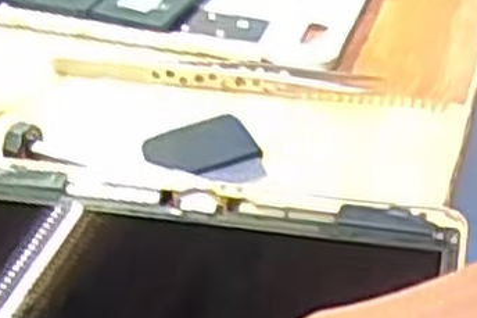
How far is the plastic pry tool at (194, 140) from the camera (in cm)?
36.7
